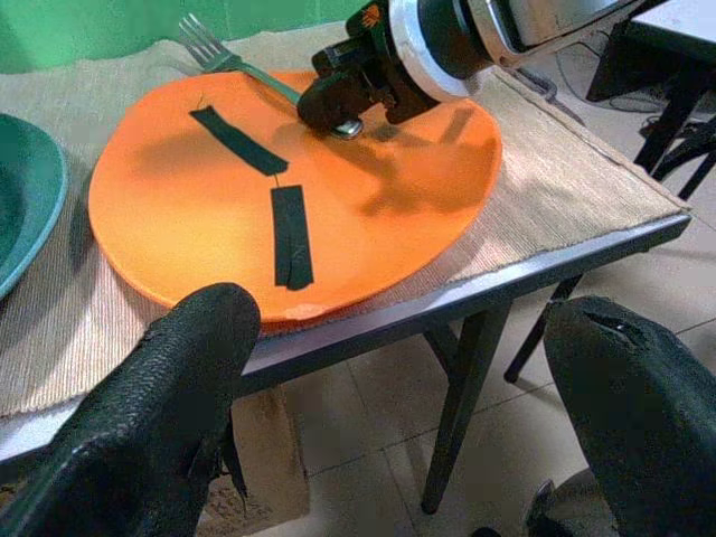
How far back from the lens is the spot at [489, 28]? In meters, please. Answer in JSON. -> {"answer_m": 0.177}
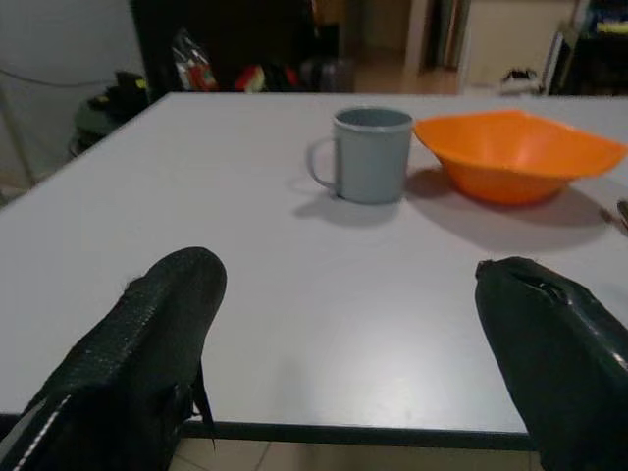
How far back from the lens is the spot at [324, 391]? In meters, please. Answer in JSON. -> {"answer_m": 0.230}
